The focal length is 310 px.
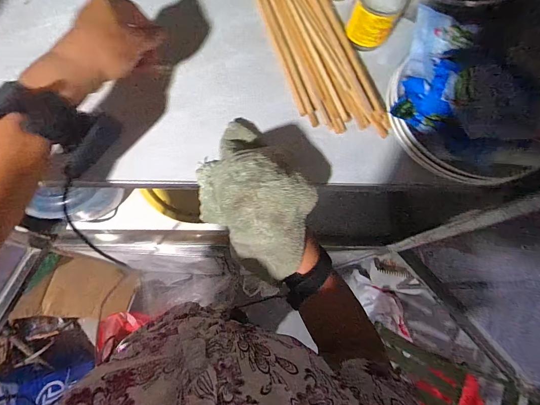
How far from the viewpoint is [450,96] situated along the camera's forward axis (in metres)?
0.325

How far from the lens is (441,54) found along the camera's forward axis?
362mm

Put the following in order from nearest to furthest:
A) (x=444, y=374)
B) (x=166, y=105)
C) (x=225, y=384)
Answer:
(x=225, y=384) < (x=166, y=105) < (x=444, y=374)

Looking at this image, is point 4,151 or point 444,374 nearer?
point 4,151

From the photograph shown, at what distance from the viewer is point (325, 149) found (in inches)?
14.84

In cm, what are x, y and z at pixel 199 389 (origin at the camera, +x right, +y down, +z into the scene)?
(-6.2, 16.3, 26.6)

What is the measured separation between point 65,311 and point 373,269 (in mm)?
1348

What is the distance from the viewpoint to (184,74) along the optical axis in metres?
0.384

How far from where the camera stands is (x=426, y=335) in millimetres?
1608

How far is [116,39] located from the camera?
0.265 m

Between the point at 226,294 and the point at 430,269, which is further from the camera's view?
the point at 226,294

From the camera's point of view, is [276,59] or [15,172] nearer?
[15,172]

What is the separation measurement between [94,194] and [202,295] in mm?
856

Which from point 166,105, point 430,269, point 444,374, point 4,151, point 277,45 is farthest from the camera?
point 444,374

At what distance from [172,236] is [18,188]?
17.39 inches

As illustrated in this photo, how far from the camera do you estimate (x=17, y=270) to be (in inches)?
22.64

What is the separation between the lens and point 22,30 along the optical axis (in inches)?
15.08

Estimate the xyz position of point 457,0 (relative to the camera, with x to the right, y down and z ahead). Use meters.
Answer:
(0.255, -0.277, 0.431)

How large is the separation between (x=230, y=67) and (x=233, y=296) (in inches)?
42.87

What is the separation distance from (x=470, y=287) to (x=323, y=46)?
521mm

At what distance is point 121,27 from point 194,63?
129 mm

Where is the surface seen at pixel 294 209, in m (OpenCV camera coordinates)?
(0.023, 0.007, 0.293)

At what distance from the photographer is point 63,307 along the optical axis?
1.174 m
